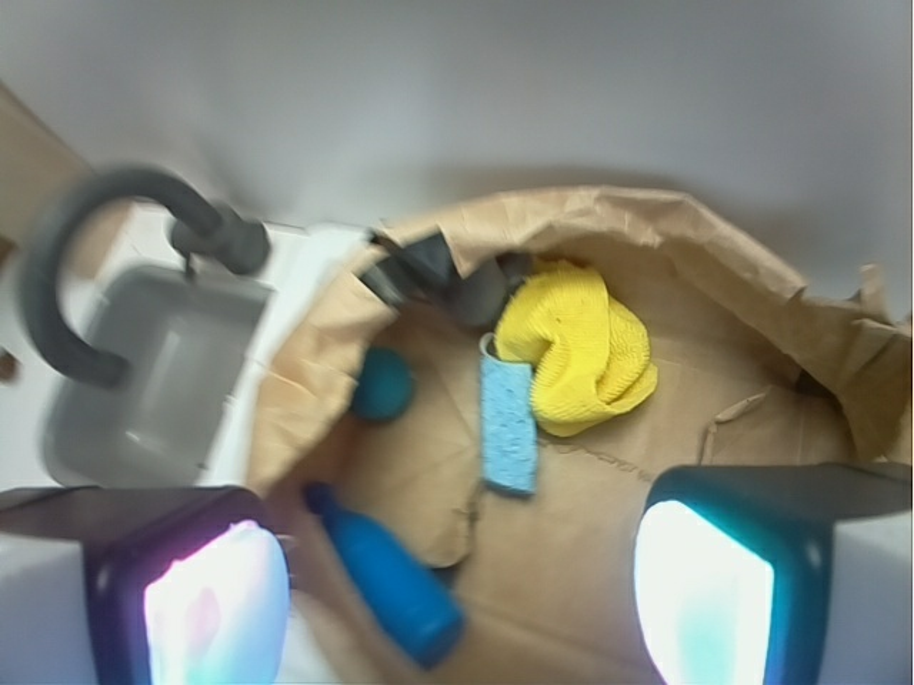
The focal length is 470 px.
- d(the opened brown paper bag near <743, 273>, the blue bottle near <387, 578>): 7.8 in
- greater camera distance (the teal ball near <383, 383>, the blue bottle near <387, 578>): the teal ball
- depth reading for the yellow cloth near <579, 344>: 9.1 in
